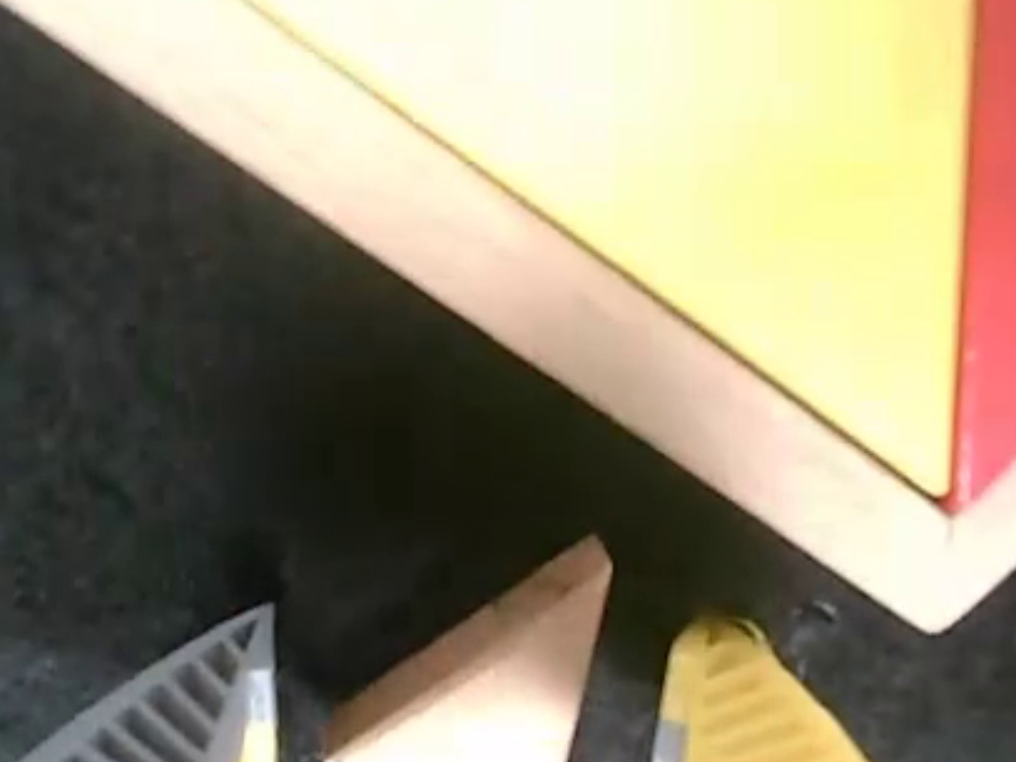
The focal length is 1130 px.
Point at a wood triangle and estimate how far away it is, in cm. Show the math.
Position in the image: (474, 743)
Endpoints: (361, 692), (571, 743)
Apparent span = √((571 − 361)² + (743 − 692)²) = 216 px
Real span ≈ 2.3 cm
Depth = focal length × real span ÷ apparent span = 1130 × 2.3 ÷ 216 = 12.0 cm
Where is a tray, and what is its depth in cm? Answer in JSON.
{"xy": [573, 297], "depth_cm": 9.4}
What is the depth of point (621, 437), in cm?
10.7
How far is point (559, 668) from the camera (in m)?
0.115
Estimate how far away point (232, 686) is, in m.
0.108
